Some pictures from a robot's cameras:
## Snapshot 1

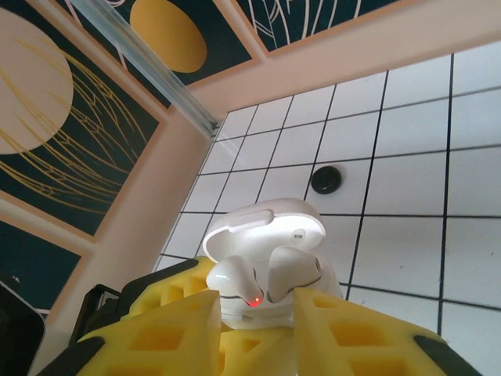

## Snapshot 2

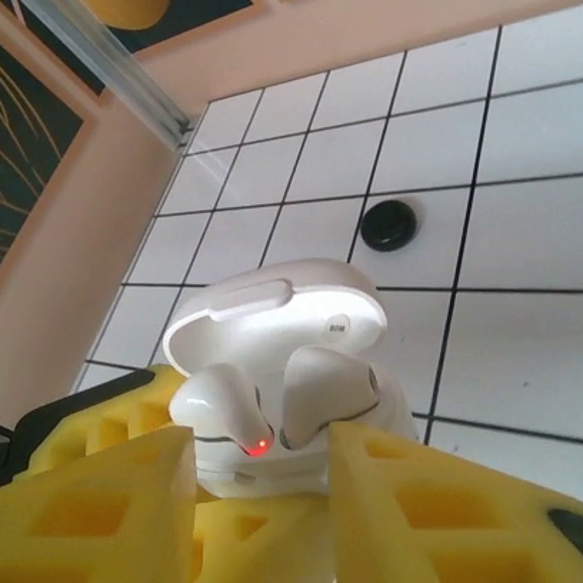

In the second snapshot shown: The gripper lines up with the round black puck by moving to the right.
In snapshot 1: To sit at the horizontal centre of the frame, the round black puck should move left.
